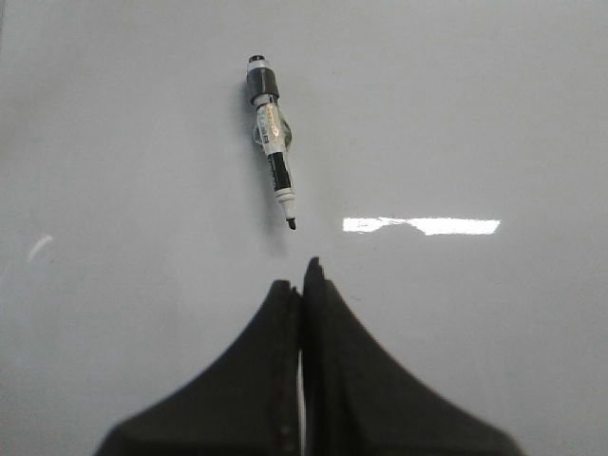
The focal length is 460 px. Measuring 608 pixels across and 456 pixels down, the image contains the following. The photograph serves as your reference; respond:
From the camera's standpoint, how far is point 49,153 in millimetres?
383

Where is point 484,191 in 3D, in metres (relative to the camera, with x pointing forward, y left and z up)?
(0.368, -0.142, 0.012)

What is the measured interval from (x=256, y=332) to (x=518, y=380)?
12.60 inches

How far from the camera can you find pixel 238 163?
379mm

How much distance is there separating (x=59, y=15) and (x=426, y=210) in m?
0.349

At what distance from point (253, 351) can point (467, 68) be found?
0.360 metres

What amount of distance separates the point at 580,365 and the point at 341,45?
12.16 inches

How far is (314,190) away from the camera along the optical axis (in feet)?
1.227

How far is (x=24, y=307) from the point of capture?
36.6 cm

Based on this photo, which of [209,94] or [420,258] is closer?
[420,258]

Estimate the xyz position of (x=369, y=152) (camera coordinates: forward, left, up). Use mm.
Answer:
(377, -52, 44)

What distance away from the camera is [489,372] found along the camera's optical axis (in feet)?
1.144

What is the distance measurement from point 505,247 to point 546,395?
4.36 inches

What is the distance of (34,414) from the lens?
1.165 feet

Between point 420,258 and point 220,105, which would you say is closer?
point 420,258

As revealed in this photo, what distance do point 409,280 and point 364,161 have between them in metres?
0.101

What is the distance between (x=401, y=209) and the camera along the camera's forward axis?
1.211 ft

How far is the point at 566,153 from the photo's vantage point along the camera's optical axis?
370mm

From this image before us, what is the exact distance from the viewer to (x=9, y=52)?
15.57 inches

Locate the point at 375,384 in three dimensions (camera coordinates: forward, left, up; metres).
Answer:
(0.073, -0.011, -0.028)
